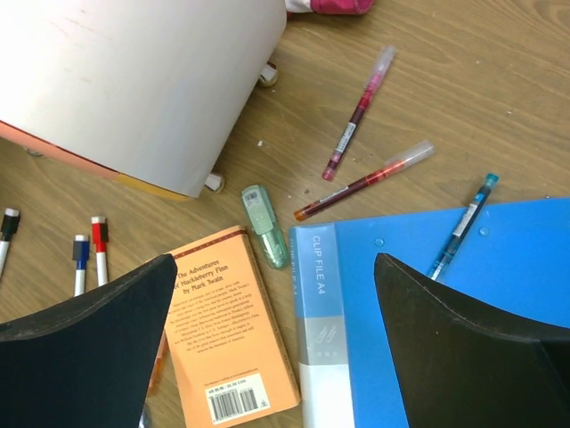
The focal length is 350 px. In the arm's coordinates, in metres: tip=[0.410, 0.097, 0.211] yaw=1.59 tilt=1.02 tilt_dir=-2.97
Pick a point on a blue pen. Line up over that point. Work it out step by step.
Blue pen: at (460, 232)
Where the gripper would land: (328, 262)
Gap right in the image ≈ 0.111 m
Gap up in the image ≈ 0.023 m
Image right, in the arm's axes = (cos(yaw), sin(yaw)) = (cos(1.59), sin(1.59)) = (-0.019, 1.000)
Image up, in the arm's axes = (-sin(yaw), cos(yaw)) = (-1.000, -0.019)
Move = gap right × image right + gap up × image up = 0.111 × (-0.019, 1.000) + 0.023 × (-1.000, -0.019) = (-0.025, 0.111) m
New position = tip + move = (0.410, 0.097) + (-0.025, 0.111) = (0.385, 0.208) m
Distance to move = √((-0.025)² + 0.111²) = 0.114 m
Already lined up (within 0.02 m)? 0.114 ≥ 0.02, so no
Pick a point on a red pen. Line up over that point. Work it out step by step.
Red pen: at (372, 84)
Where the gripper would land: (328, 262)
Gap right in the image ≈ 0.047 m
Gap up in the image ≈ 0.168 m
Image right, in the arm's axes = (cos(yaw), sin(yaw)) = (cos(1.59), sin(1.59)) = (-0.019, 1.000)
Image up, in the arm's axes = (-sin(yaw), cos(yaw)) = (-1.000, -0.019)
Move = gap right × image right + gap up × image up = 0.047 × (-0.019, 1.000) + 0.168 × (-1.000, -0.019) = (-0.169, 0.044) m
New position = tip + move = (0.410, 0.097) + (-0.169, 0.044) = (0.241, 0.141) m
Distance to move = √((-0.169)² + 0.044²) = 0.175 m
Already lined up (within 0.02 m)? 0.175 ≥ 0.02, so no
